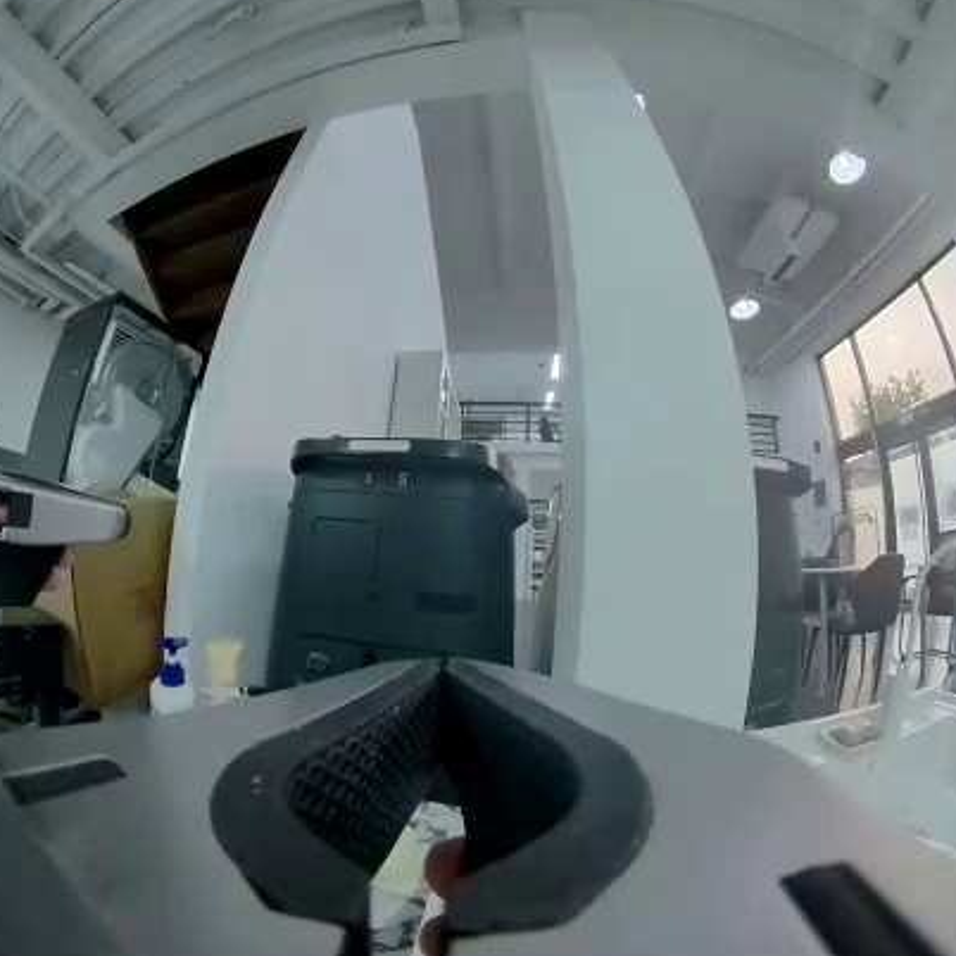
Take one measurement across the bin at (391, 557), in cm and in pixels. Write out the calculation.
True span ≈ 52.4 cm
Edges: (284, 555), (514, 577)
Apparent span = √((514 - 284)² + (577 - 555)²) = 231 px
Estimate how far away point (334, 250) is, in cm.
123.0
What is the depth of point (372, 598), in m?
0.721
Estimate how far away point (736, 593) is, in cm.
32.9
